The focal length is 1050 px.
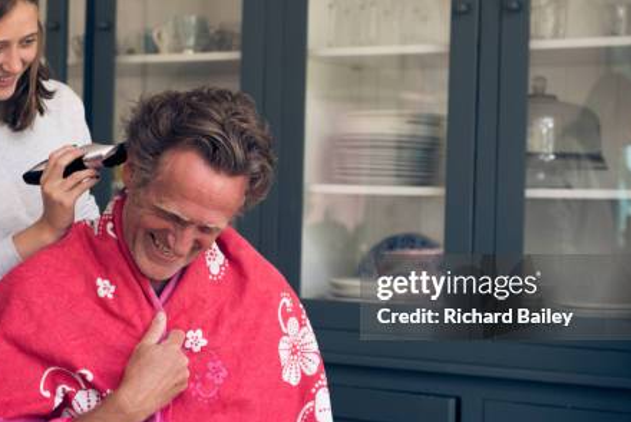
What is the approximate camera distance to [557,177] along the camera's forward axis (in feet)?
8.64

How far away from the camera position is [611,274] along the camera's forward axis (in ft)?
8.50

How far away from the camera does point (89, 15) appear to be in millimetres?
3157

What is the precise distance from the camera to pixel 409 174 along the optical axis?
277cm

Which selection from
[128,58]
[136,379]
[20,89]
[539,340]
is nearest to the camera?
[136,379]

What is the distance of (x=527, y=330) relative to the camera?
8.43 ft

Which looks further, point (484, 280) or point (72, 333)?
point (484, 280)

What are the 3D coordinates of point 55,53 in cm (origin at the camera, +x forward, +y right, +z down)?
(315, -79, -47)

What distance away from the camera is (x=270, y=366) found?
1715 mm

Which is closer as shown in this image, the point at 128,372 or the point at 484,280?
the point at 128,372

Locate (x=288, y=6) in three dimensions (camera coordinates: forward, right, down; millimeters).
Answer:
(2860, -72, -557)

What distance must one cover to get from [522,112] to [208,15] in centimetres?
99

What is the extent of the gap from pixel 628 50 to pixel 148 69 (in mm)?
1368

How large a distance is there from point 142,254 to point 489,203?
1199 mm

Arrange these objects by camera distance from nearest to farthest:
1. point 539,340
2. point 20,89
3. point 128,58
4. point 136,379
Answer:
point 136,379
point 20,89
point 539,340
point 128,58

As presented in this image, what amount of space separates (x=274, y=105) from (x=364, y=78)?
257 mm

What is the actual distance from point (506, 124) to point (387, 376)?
2.31 feet

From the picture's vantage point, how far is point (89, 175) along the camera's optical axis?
166 centimetres

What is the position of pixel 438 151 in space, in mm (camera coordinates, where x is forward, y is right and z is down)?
(2698, 313, -152)

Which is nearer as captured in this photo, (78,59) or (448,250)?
(448,250)

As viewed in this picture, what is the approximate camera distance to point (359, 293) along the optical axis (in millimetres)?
2815

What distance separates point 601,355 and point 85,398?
135 cm

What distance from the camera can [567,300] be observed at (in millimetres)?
2596
